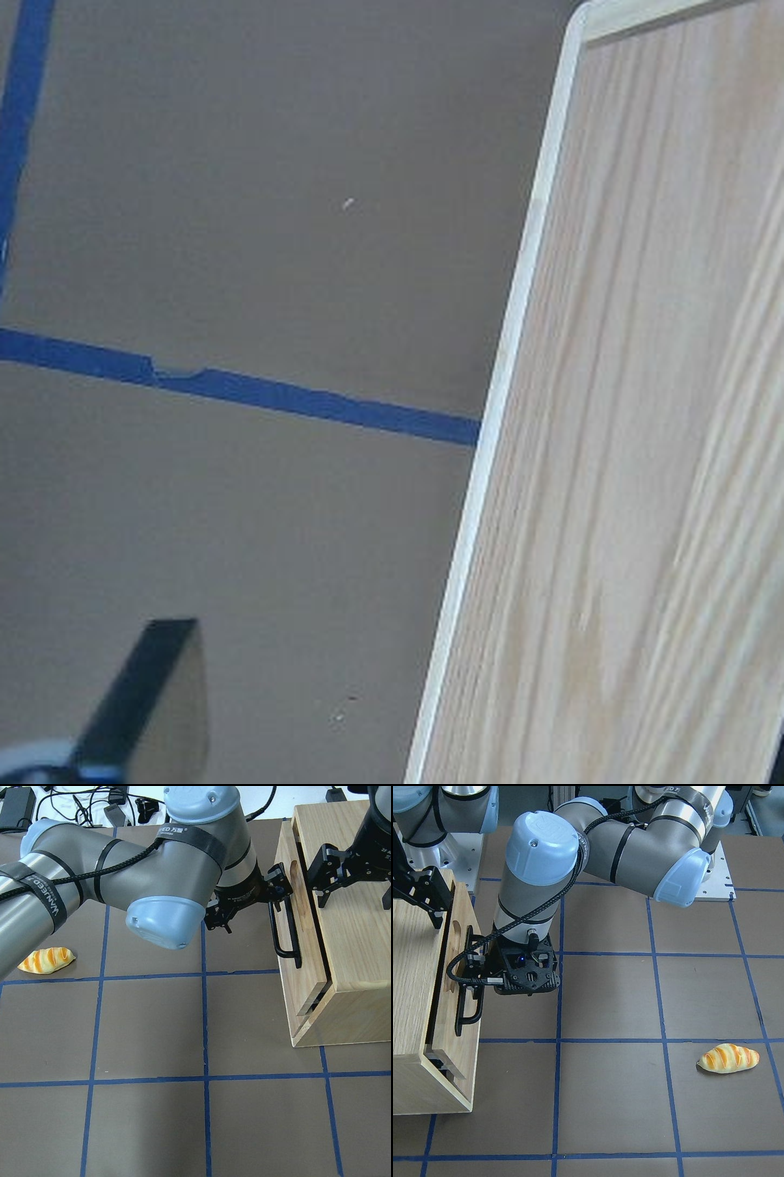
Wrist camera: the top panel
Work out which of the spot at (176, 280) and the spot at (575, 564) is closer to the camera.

spot at (575, 564)

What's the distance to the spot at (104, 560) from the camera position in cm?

34.4

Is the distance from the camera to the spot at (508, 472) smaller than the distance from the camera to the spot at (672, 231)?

no

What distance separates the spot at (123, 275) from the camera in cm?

32.9

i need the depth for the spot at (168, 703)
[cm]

12.4

